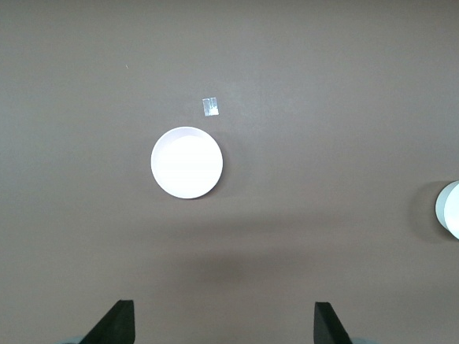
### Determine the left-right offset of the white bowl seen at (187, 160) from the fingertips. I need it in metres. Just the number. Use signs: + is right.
-0.093

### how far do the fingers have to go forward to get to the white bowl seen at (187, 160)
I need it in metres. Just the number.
0.391

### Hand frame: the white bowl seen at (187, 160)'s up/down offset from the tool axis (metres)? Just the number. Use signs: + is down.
-0.084

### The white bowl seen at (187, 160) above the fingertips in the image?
yes

